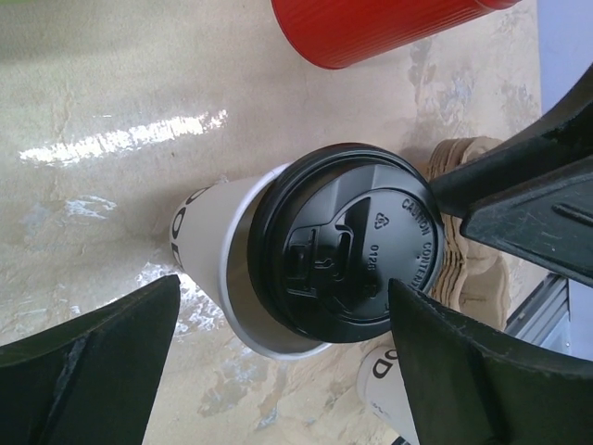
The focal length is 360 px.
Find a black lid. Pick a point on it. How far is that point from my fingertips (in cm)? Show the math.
Where the fingertips would meet: pixel (282, 285), depth ≈ 14.8 cm
Black lid: pixel (346, 222), depth ≈ 13.8 cm
Ahead = object depth - fingertip depth = 13.8 - 14.8 = -1.0 cm
Right of the fingertips ≈ 2.5 cm
Down from the fingertips ≈ -2.5 cm
Total distance = √(ahead² + right² + down²) = √((-1.0)² + 2.5² + (-2.5)²) = 3.7 cm
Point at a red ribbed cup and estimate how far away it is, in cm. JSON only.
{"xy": [336, 34], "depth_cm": 24.3}
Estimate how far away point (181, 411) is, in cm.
24.7
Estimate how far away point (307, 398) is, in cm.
31.6
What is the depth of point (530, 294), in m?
0.602
